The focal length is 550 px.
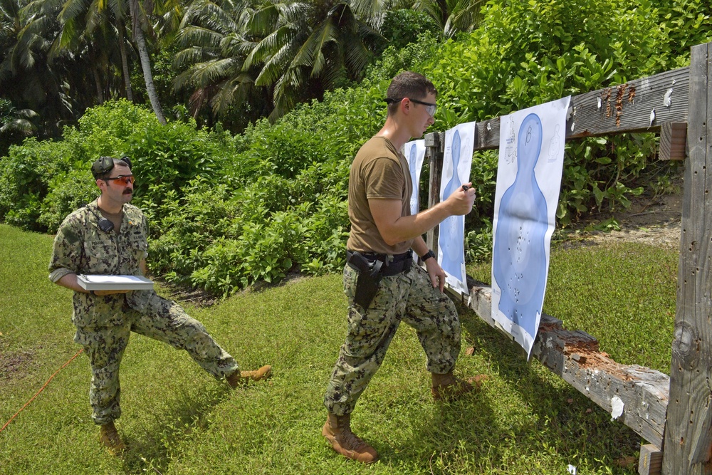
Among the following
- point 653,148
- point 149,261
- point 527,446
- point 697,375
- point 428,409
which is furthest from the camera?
point 149,261

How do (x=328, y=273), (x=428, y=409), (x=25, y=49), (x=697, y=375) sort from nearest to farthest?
1. (x=697, y=375)
2. (x=428, y=409)
3. (x=328, y=273)
4. (x=25, y=49)

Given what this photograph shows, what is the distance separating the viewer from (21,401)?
511 centimetres

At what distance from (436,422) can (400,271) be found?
1.03 metres

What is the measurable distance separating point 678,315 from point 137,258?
3.43 meters

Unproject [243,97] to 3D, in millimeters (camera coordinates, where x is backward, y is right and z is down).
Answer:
(-24406, -4985, -6204)

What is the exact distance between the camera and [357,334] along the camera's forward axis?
3.01 meters

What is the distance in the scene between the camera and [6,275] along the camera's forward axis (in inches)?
393

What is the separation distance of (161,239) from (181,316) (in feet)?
18.5

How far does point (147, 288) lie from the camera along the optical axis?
3.65 metres

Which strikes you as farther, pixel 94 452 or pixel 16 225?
pixel 16 225

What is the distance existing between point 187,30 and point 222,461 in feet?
87.4

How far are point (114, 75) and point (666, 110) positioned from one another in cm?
4089

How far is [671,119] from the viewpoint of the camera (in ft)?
6.47

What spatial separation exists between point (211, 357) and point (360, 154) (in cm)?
211

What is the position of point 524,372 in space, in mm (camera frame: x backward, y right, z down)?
(-3787, 1162, 933)

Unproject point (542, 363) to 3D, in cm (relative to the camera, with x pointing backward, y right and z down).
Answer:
(-289, 98, 66)

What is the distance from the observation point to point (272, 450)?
3.43 metres

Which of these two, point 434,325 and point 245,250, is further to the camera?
point 245,250

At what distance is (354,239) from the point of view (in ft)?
10.00

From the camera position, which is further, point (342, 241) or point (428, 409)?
point (342, 241)

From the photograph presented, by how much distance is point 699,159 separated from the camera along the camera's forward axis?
6.09 feet

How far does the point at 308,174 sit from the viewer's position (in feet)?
30.7
